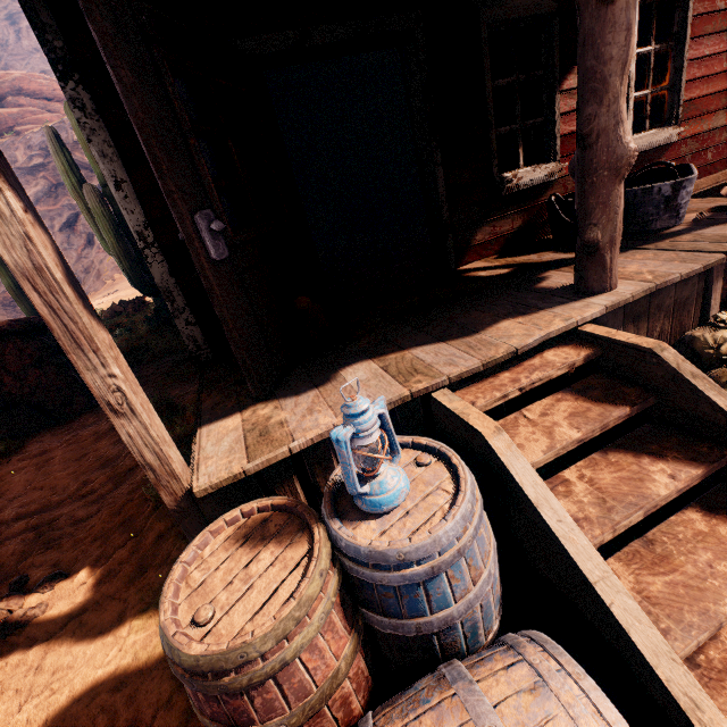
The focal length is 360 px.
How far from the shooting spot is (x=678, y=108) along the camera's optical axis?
4586 millimetres

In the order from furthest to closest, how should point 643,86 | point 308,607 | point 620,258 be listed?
point 643,86, point 620,258, point 308,607

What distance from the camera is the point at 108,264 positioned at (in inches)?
936

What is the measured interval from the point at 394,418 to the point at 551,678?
1.60 m

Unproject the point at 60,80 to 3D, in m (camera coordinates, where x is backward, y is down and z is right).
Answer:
(-2.55, -1.99, -2.12)

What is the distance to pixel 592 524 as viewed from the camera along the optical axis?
168 cm

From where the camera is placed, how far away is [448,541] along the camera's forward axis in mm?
1230

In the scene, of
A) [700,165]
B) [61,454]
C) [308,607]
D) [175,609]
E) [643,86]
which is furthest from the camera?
[643,86]

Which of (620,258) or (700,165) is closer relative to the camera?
(620,258)

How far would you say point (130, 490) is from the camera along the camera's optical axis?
351 cm

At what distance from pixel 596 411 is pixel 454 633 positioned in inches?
55.7

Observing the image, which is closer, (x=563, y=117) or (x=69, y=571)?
(x=69, y=571)

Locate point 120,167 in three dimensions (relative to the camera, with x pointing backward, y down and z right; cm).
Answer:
(-282, -152, -188)

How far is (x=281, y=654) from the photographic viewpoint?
108 cm

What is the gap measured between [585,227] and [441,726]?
108 inches

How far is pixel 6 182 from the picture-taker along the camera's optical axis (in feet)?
4.31

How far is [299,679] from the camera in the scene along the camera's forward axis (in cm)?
114

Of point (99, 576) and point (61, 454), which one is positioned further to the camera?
point (61, 454)

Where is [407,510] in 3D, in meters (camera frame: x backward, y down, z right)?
(-1.38, 0.56, 0.17)

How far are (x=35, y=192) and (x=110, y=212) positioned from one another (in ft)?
91.3

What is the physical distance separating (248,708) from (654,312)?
3415 millimetres

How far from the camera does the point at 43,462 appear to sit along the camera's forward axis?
14.3 feet

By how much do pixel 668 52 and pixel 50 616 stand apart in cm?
828
